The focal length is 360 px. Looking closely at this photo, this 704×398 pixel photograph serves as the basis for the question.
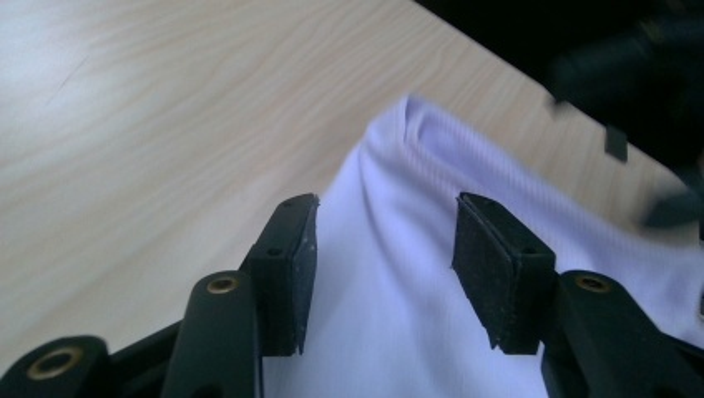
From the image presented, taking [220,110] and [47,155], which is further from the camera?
[220,110]

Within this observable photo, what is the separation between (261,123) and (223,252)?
0.09 m

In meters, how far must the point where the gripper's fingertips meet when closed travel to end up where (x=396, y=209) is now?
0.11

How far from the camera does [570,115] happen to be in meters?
0.34

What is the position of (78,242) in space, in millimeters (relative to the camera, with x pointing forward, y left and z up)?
(165, 127, -20)

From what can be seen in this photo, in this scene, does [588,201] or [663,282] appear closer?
[663,282]

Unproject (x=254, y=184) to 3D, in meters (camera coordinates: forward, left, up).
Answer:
(0.208, 0.056, 0.008)

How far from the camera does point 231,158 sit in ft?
0.70

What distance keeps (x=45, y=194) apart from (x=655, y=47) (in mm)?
296

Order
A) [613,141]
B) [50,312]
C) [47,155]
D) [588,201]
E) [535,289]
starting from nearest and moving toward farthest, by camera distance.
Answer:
[535,289]
[50,312]
[47,155]
[588,201]
[613,141]

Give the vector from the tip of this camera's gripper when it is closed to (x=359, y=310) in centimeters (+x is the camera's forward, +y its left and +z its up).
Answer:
(7.1, 0.6, -5.0)

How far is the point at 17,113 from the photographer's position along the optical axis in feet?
0.63

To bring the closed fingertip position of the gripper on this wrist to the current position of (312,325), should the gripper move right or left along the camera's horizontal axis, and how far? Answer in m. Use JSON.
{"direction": "left", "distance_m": 0.029}

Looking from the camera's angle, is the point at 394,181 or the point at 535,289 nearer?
the point at 535,289

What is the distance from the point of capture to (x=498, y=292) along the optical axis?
0.247 feet

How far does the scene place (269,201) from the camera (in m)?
0.20

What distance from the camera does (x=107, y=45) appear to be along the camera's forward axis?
23.4 cm

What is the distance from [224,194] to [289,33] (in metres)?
0.16

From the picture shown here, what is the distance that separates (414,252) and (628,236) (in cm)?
17.8

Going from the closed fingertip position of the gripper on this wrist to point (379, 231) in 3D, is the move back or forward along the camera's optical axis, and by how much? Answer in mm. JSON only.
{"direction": "forward", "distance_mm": 101}

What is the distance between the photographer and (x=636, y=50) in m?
0.17

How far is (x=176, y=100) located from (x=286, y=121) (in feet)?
0.23

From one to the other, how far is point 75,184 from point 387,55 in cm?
24.8

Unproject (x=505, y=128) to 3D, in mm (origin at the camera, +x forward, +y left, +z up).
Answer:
(304, -129, 60)

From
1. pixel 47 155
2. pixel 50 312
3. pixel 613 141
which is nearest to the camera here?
pixel 50 312

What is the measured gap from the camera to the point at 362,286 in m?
0.19

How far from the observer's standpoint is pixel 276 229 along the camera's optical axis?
0.08 meters
